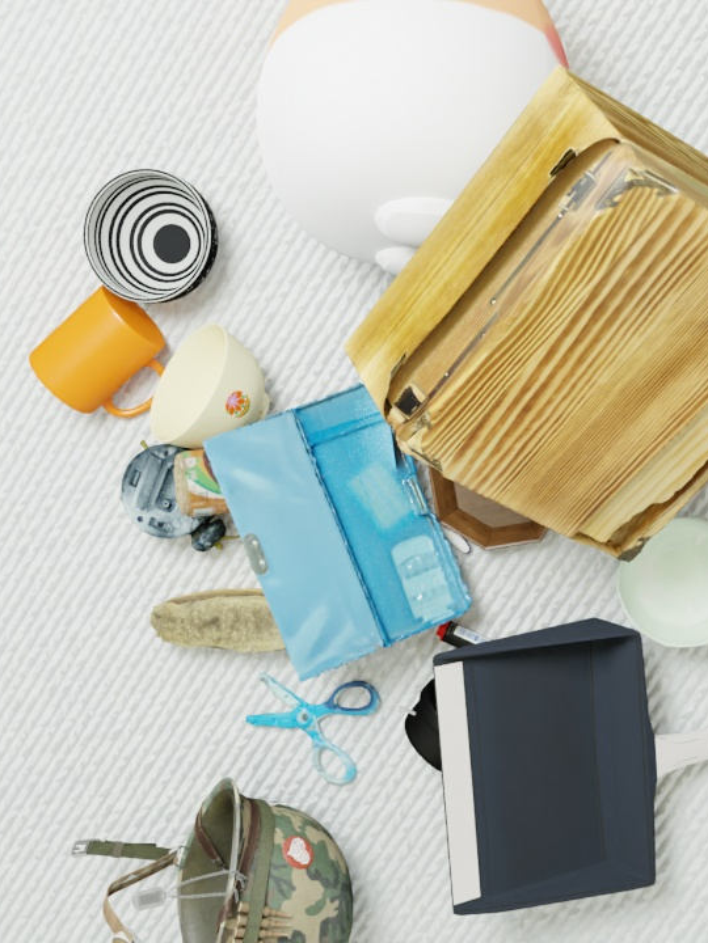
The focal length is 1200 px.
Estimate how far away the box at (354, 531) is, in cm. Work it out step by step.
Opposite edges: (292, 408), (390, 645)
Physical size across the view ≈ 22.7 cm
Apparent size = sqrt((390 - 292)^2 + (645 - 408)^2) = 256 px
Distance from the camera = focal length * physical size / apparent size = 1200 * 22.7 / 256 = 106.4 cm
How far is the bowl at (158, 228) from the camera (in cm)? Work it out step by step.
Opposite edges: (82, 236), (218, 237)
Physical size across the view ≈ 12.5 cm
Apparent size = sqrt((218 - 82)^2 + (237 - 236)^2) = 136 px
Distance from the camera = focal length * physical size / apparent size = 1200 * 12.5 / 136 = 110.3 cm
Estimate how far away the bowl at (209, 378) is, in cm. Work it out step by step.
Opposite edges: (202, 326), (202, 446)
Physical size across the view ≈ 11.0 cm
Apparent size = 446 - 326 = 120 px
Distance from the camera = focal length * physical size / apparent size = 1200 * 11.0 / 120 = 110.0 cm
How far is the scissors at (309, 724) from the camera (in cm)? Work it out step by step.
Opposite edges: (260, 676), (373, 713)
Physical size across the view ≈ 11.4 cm
Apparent size = sqrt((373 - 260)^2 + (713 - 676)^2) = 119 px
Distance from the camera = focal length * physical size / apparent size = 1200 * 11.4 / 119 = 115.0 cm
